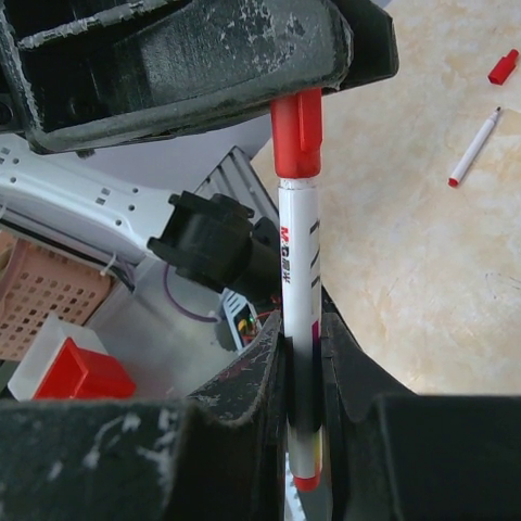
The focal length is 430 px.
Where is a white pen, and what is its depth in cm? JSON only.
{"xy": [490, 124], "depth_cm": 39.8}
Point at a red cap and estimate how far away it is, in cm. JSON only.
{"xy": [505, 67], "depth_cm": 40.9}
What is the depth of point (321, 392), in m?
0.12
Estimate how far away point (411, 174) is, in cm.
44.2
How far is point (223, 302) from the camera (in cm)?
55.4
